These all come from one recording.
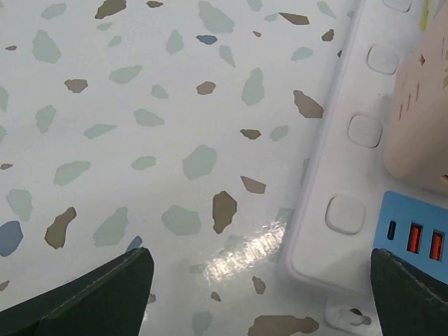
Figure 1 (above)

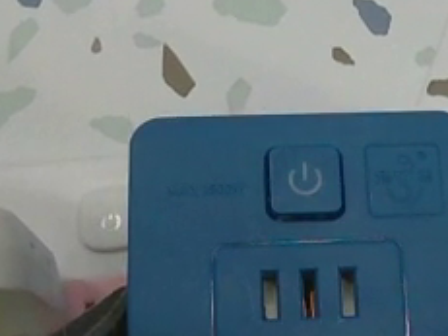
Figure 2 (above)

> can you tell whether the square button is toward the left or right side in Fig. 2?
right
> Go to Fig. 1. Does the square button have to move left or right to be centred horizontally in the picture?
left
